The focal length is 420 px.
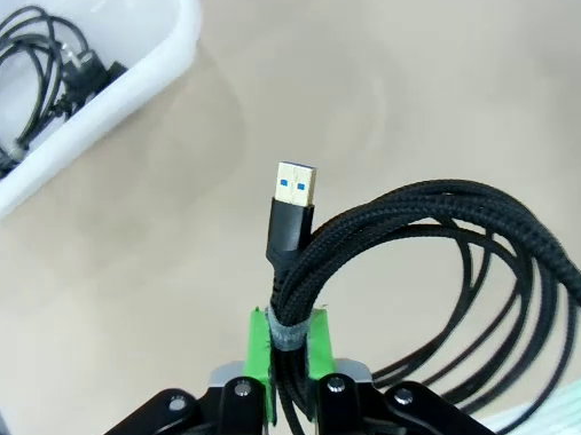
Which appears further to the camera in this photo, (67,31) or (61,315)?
(61,315)

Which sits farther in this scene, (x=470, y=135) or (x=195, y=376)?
(x=195, y=376)

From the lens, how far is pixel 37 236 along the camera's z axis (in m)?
0.372

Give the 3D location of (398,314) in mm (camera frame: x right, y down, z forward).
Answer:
(106, 94, 390)

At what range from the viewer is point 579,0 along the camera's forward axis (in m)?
0.350

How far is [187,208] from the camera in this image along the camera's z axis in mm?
373

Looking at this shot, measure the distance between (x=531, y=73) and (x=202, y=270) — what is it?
38.7 centimetres

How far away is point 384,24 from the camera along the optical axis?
0.355 m

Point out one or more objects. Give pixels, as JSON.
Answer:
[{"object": "coiled USB cable", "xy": [431, 204]}]

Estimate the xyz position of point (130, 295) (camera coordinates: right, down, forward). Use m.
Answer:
(-0.157, 0.076, 0.382)

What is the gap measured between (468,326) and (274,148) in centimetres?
26.5

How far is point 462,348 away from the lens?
15.61 inches

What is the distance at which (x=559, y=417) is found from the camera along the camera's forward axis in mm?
577

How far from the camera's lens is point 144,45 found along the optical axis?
34.2 cm

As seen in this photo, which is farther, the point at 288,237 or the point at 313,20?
the point at 313,20

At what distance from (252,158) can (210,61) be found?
9.9cm

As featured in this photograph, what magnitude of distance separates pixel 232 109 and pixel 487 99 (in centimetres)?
24.6

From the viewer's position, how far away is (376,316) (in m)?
0.390
